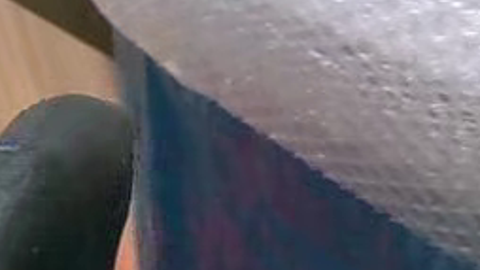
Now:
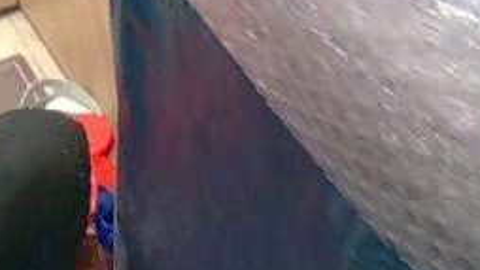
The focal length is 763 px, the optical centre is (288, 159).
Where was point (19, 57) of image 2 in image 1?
out of view
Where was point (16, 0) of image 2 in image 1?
out of view
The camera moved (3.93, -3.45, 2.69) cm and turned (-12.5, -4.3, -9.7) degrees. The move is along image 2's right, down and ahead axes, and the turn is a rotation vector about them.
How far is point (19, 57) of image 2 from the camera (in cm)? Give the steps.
Same point in image 1: out of view, so can't triangulate
Depth by eye ~ 110.5 cm
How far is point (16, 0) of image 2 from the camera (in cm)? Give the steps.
Same point in image 1: out of view, so can't triangulate
Depth by eye ~ 115.4 cm
